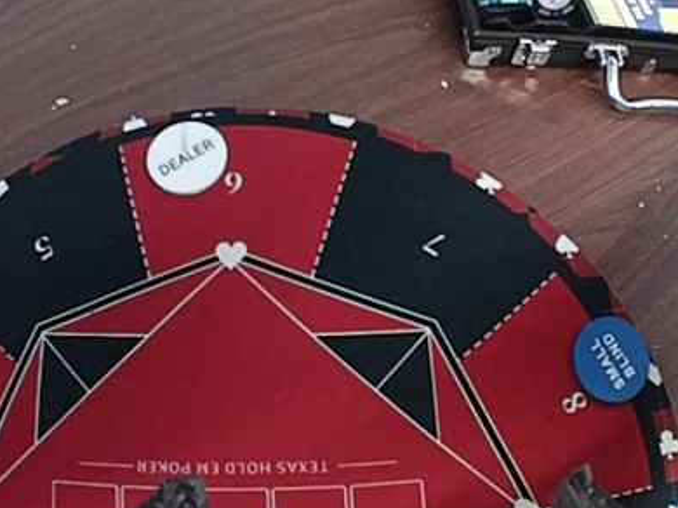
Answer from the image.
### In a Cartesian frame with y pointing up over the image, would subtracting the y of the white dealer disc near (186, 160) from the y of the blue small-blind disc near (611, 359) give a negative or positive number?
negative

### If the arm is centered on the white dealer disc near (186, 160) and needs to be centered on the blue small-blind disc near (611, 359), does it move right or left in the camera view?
right

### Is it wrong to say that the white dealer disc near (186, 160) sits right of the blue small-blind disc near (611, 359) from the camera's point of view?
yes

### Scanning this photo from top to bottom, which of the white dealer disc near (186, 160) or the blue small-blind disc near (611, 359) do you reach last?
the blue small-blind disc

